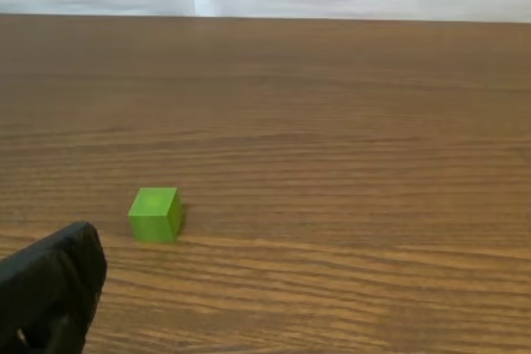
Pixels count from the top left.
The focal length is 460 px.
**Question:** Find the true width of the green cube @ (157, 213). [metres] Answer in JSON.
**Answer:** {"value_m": 0.036}

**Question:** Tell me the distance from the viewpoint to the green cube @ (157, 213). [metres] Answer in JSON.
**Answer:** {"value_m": 0.307}

